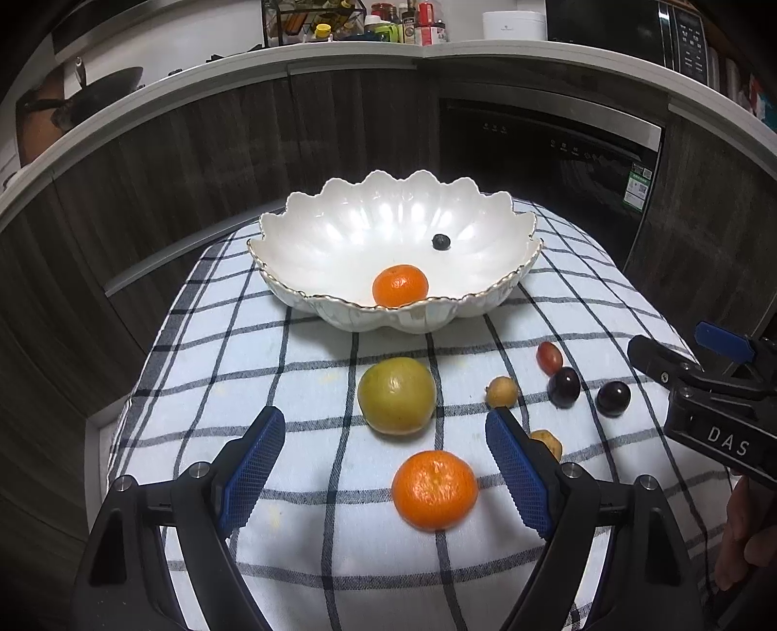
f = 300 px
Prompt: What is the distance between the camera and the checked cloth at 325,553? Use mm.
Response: 128

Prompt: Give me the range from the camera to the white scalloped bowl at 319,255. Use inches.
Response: 13.2

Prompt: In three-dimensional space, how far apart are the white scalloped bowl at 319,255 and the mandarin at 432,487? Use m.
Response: 0.282

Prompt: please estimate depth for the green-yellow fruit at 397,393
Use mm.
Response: 163

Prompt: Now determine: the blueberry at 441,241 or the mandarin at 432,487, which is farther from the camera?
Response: blueberry

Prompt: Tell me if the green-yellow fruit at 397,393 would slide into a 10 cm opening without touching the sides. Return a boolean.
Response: true

